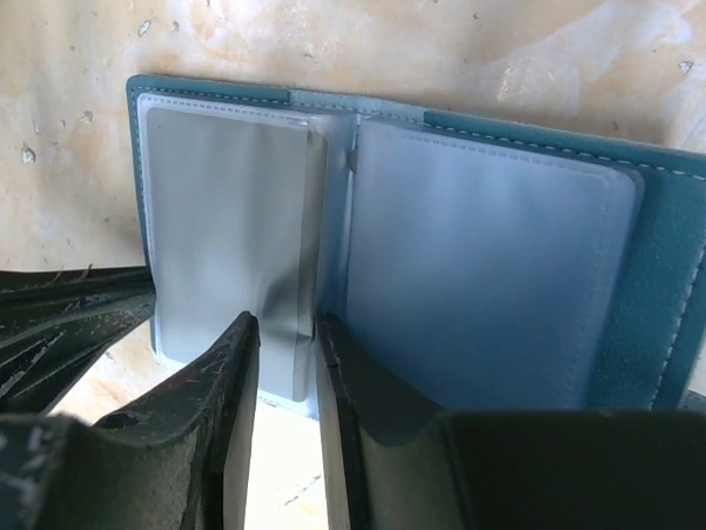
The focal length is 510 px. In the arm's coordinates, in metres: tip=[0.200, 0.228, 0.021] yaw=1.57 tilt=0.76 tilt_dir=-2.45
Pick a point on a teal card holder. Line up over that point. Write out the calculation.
Teal card holder: at (485, 272)
Going straight down, the gripper lands at: (288, 321)
Error right in the picture: about 0.053 m
Error up in the picture: about 0.026 m
Picture right, in the arm's axes = (cos(yaw), sin(yaw)) = (cos(1.57), sin(1.57)) = (0.001, 1.000)
Picture up, in the arm's axes = (-sin(yaw), cos(yaw)) = (-1.000, 0.001)
Move = error right * picture right + error up * picture up = 0.053 * (0.001, 1.000) + 0.026 * (-1.000, 0.001) = (-0.026, 0.053) m
Target = tip + move = (0.200, 0.228) + (-0.026, 0.053) = (0.174, 0.281) m
Length of the move = sqrt((-0.026)^2 + 0.053^2) = 0.059 m
Lined up to begin with (within 0.02 m)? 0.059 >= 0.02, so no
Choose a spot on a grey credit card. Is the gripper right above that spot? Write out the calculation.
Grey credit card: at (227, 225)
Going straight down, the gripper lands at: (288, 321)
Error right in the picture: about -0.020 m
Error up in the picture: about 0.026 m
Picture right, in the arm's axes = (cos(yaw), sin(yaw)) = (cos(1.57), sin(1.57)) = (0.001, 1.000)
Picture up, in the arm's axes = (-sin(yaw), cos(yaw)) = (-1.000, 0.001)
Move = error right * picture right + error up * picture up = -0.020 * (0.001, 1.000) + 0.026 * (-1.000, 0.001) = (-0.026, -0.020) m
Target = tip + move = (0.200, 0.228) + (-0.026, -0.020) = (0.174, 0.208) m
Length of the move = sqrt((-0.026)^2 + (-0.020)^2) = 0.033 m
Lined up (within 0.02 m)? 0.033 >= 0.02, so no
